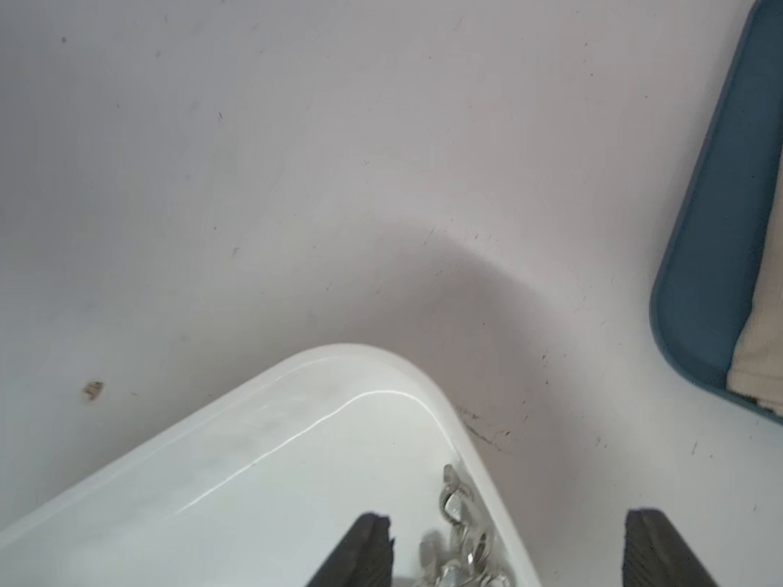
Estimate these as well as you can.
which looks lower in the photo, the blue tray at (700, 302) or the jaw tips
the jaw tips
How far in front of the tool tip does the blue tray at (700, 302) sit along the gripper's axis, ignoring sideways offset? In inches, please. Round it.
5 in
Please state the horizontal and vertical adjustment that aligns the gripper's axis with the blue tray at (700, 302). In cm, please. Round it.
right by 11 cm; down by 4 cm
